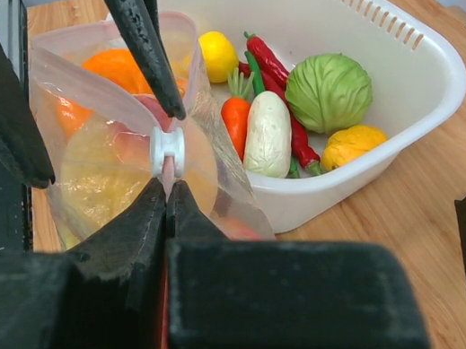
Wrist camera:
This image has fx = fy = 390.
What's the minimum gripper opening that fits around the cabbage?
(A) 26 mm
(B) 50 mm
(C) 94 mm
Answer: C
